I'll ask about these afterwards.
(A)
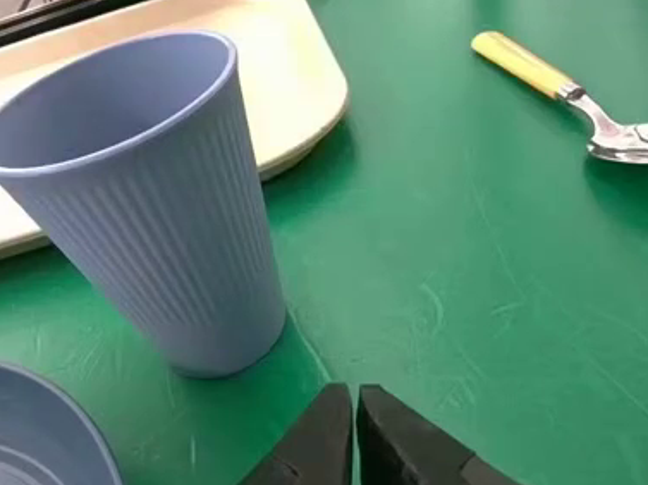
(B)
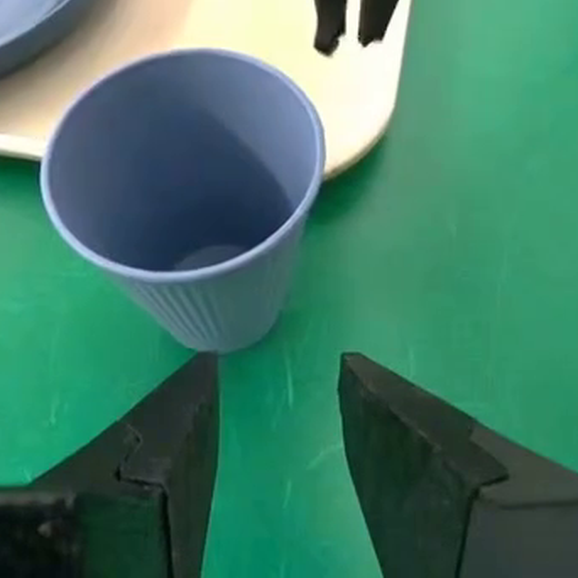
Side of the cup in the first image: left.
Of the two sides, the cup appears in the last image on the left.
